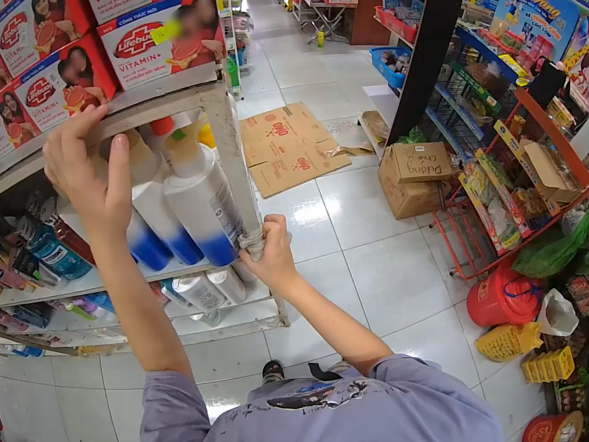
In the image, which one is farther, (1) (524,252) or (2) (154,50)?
(1) (524,252)

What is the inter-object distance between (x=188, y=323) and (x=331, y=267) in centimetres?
74.1

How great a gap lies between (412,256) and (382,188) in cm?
45.0

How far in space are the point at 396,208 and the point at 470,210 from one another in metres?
0.507

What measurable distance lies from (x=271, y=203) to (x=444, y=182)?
38.48 inches

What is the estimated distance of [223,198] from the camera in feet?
1.045

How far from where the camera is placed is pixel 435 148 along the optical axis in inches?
50.97

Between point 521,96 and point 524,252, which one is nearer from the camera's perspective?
point 521,96

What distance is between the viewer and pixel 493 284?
3.311 feet

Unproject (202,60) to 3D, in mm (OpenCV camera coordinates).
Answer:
(-71, -120, 174)

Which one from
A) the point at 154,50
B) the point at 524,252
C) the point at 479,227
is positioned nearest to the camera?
the point at 154,50

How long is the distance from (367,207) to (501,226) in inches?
31.06

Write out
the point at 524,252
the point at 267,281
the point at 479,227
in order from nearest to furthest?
1. the point at 267,281
2. the point at 524,252
3. the point at 479,227

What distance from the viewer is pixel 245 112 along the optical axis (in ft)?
6.476

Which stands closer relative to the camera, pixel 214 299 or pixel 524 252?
pixel 214 299

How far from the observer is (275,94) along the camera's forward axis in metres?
2.069

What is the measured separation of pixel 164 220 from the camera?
1.054 ft

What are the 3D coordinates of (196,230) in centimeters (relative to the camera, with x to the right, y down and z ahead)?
(-12.5, 1.3, 33.6)

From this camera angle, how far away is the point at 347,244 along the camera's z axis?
4.747 ft

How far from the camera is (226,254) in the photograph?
1.320ft

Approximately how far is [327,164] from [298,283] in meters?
1.389

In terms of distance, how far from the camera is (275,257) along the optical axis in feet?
1.208

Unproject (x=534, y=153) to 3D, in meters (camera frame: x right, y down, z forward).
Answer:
(0.796, -0.220, 0.634)
